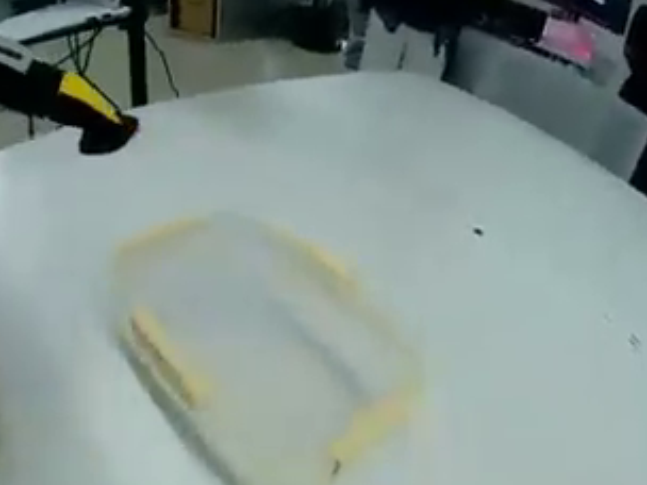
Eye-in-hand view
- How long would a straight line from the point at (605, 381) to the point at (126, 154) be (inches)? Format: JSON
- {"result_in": 22.4}
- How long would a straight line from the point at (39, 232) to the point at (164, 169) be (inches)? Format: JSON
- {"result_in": 6.5}
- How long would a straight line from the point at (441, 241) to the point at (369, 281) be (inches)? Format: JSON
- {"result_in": 4.6}
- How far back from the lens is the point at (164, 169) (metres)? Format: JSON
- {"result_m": 0.484}
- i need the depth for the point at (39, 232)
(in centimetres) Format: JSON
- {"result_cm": 36.2}
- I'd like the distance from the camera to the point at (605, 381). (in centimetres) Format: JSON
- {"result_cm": 33.1}
